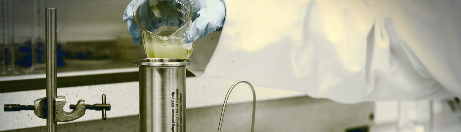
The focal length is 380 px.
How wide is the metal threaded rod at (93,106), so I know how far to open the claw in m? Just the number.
0.007
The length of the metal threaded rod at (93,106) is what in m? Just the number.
0.054
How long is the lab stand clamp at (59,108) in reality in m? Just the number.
0.132
